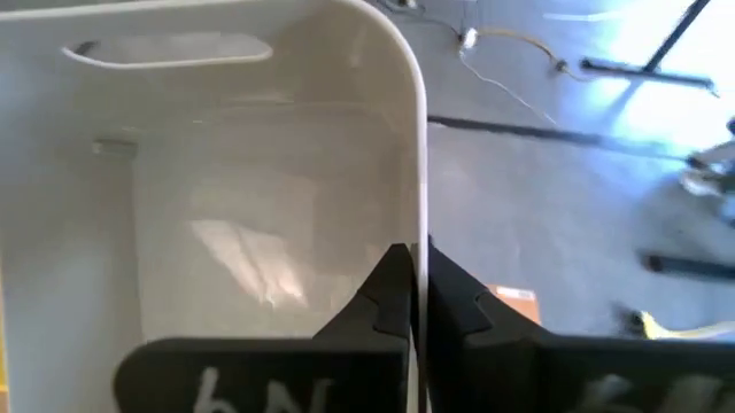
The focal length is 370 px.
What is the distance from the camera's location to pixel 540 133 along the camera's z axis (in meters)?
2.261

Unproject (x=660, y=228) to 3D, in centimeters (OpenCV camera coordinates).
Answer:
(152.4, 11.5, 189.0)

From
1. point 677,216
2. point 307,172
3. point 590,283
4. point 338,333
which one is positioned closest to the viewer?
point 338,333

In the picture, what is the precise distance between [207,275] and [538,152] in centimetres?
228.1

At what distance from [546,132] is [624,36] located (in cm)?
167.8

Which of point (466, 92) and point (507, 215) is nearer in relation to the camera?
point (507, 215)

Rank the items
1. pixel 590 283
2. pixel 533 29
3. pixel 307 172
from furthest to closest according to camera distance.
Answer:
pixel 533 29 > pixel 590 283 > pixel 307 172

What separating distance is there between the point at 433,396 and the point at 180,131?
0.172 meters

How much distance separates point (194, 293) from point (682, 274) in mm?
2194

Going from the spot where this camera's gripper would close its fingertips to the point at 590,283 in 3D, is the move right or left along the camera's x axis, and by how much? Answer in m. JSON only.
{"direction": "right", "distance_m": 0.981}

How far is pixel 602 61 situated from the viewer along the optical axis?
2.838 meters

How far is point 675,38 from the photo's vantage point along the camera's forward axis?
2622mm

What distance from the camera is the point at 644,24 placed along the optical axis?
3236 millimetres

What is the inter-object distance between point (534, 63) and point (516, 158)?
1091 mm

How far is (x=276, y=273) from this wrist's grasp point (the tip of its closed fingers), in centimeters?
8.9

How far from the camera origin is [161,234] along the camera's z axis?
191mm

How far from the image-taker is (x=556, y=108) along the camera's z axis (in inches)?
96.41

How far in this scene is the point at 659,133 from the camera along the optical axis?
2408 millimetres

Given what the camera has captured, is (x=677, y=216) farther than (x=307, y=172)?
Yes

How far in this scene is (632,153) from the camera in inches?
88.76

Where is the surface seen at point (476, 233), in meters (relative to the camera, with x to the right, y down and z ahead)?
(0.522, 0.126, 1.741)

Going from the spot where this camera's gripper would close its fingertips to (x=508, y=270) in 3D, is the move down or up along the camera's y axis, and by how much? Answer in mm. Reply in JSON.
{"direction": "down", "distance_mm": 260}

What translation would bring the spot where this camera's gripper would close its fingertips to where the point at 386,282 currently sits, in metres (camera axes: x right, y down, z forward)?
(-0.006, -0.002, -0.028)

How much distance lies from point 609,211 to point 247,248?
7.234ft

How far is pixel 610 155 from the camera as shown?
87.23 inches

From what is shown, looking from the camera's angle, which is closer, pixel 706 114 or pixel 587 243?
pixel 587 243

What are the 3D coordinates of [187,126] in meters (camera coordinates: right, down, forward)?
(-0.088, -0.040, 0.185)
